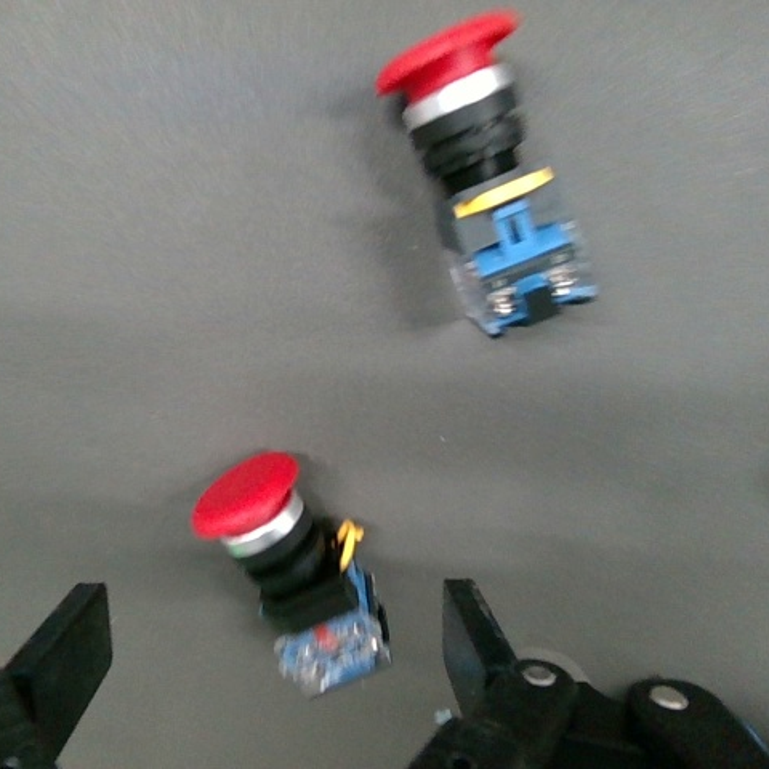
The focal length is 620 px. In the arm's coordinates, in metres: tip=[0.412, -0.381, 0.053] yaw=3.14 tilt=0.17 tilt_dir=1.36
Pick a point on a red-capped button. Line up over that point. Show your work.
Red-capped button: pixel (245, 497)
Going straight down, the gripper lands at: (288, 560)
Offset right in the image ≈ -0.012 m
Offset up in the image ≈ 0.022 m
Image right, in the arm's axes = (cos(yaw), sin(yaw)) = (cos(3.14), sin(3.14)) = (-1.000, 0.002)
Image up, in the arm's axes = (-sin(yaw), cos(yaw)) = (-0.002, -1.000)
Move = offset right × image right + offset up × image up = -0.012 × (-1.000, 0.002) + 0.022 × (-0.002, -1.000) = (0.012, -0.022) m
Goal = tip + move = (0.412, -0.381) + (0.012, -0.022) = (0.424, -0.403) m
Distance to move = √(0.012² + (-0.022)²) = 0.025 m
Lined up to begin with (within 0.02 m)? 0.025 ≥ 0.02, so no
